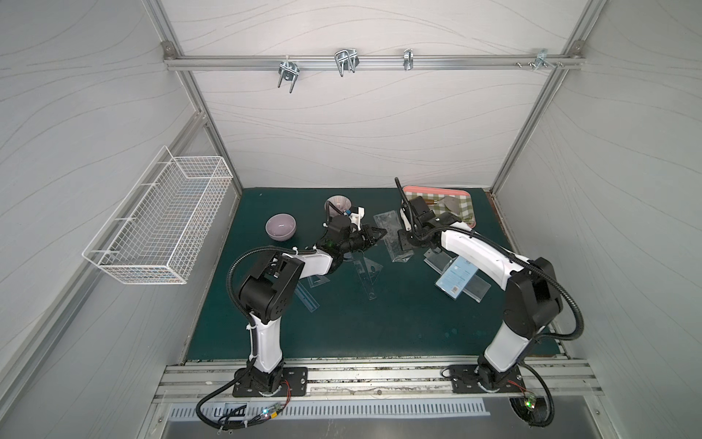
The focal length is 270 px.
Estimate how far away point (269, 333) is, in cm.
56.9
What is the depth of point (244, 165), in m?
1.142
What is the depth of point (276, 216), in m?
1.055
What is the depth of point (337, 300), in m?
0.904
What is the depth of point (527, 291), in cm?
46.1
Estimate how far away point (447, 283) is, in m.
0.933
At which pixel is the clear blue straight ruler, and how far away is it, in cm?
(306, 299), 90.7 cm
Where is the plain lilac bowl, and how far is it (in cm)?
(279, 226), 106.5 cm
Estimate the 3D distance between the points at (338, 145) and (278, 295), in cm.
73.3
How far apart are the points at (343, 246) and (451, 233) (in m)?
0.314
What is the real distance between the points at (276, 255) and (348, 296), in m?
0.420
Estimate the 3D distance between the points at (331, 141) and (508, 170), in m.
0.769
